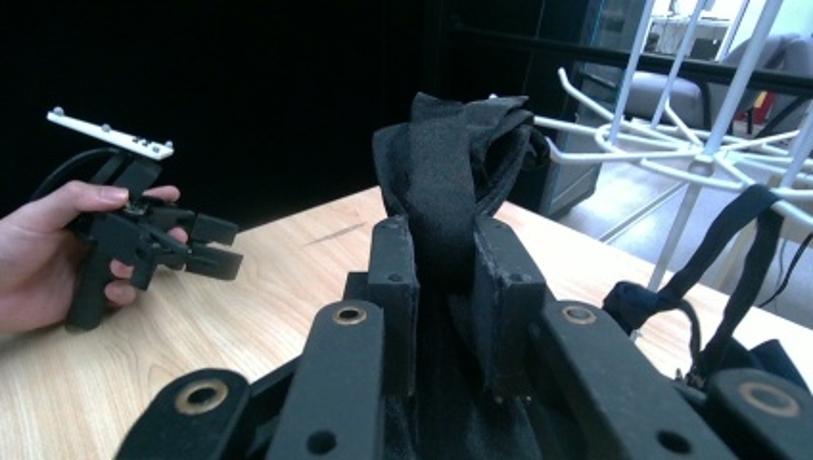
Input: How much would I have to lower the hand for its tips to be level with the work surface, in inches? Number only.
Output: 7.7
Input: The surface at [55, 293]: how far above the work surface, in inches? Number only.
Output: 1.6
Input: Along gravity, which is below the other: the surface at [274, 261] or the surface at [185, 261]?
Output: surface at [274, 261]
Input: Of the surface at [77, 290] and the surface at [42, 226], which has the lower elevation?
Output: surface at [77, 290]
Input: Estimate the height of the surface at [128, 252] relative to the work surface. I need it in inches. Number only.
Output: 3.5
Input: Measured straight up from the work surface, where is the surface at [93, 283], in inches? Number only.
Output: 1.7
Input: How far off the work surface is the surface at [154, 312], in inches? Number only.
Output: 0.0
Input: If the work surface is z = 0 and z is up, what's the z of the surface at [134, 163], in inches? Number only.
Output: 5.4
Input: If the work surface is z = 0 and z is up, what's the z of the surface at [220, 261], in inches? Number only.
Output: 2.7
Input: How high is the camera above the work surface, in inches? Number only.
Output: 10.2
